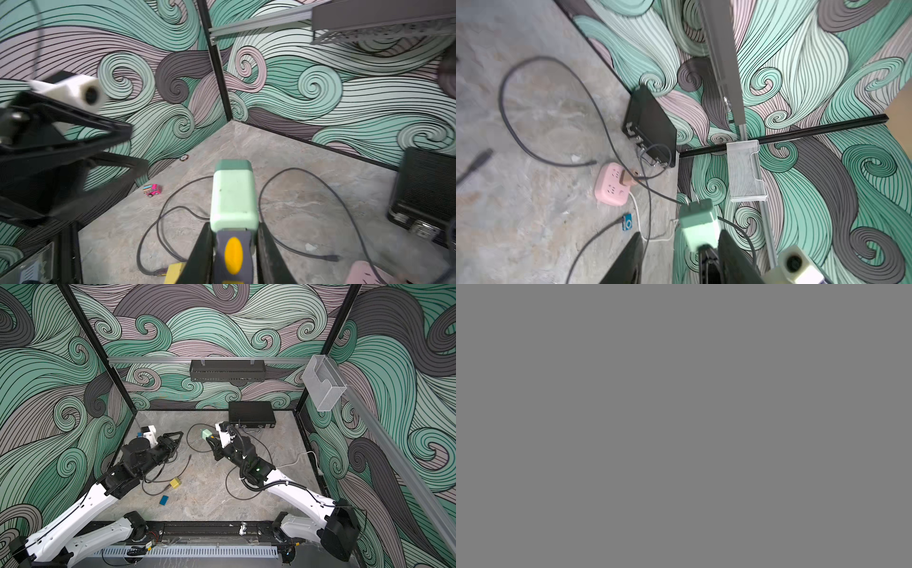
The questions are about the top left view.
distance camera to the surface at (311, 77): 50.4 cm
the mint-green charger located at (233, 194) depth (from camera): 8.6 cm
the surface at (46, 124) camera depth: 12.3 cm
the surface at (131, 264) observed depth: 40.4 cm
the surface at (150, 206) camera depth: 53.3 cm
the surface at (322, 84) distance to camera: 49.4 cm
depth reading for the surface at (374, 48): 37.2 cm
